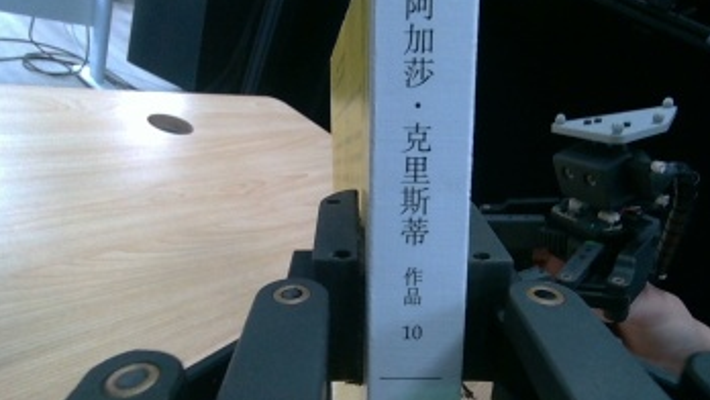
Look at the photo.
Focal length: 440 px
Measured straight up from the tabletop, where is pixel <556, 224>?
Roughly 0.140 metres

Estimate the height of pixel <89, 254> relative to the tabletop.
Roughly 0.000 metres

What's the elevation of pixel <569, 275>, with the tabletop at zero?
Roughly 0.138 metres

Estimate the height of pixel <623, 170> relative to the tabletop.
Roughly 0.188 metres

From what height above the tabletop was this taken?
Roughly 0.217 metres

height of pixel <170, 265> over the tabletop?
Roughly 0.000 metres

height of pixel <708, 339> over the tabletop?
Roughly 0.117 metres

